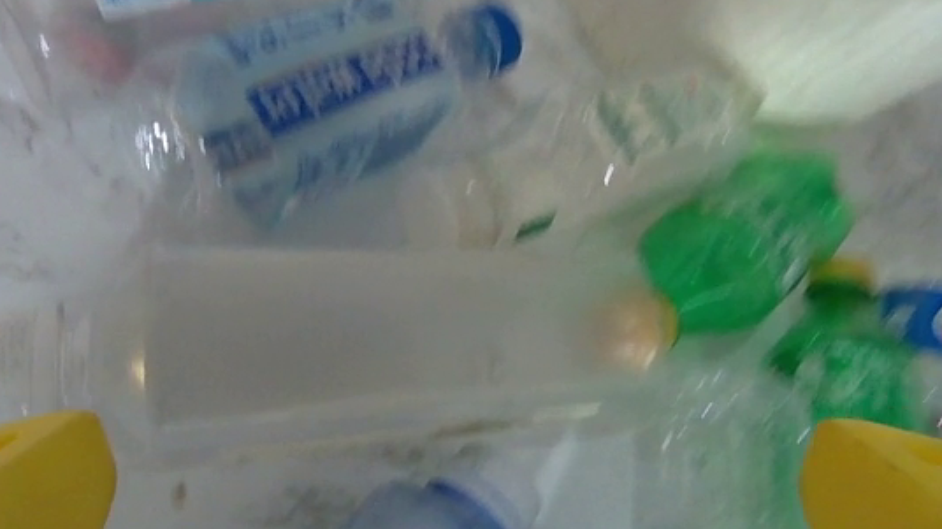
Question: Would the green bottle seen at 726,253 have to move rightward in the picture to reach its centre?
Answer: No

Question: To centre the green bottle seen at 726,253 in a zoomed-in view, which direction should the image itself be dragged, left or right?
Answer: Left

